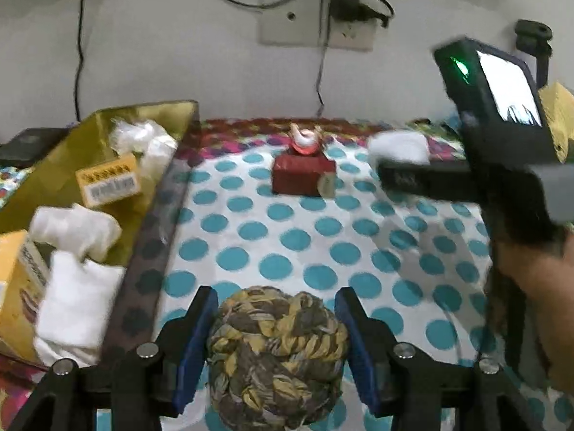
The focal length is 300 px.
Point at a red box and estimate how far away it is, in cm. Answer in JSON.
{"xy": [297, 174], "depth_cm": 27.2}
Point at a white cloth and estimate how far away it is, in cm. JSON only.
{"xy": [82, 231], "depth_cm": 17.6}
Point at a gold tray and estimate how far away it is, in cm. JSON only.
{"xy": [50, 185], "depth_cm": 25.2}
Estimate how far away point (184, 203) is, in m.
0.275
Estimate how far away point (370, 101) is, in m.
0.449
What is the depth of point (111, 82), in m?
0.383
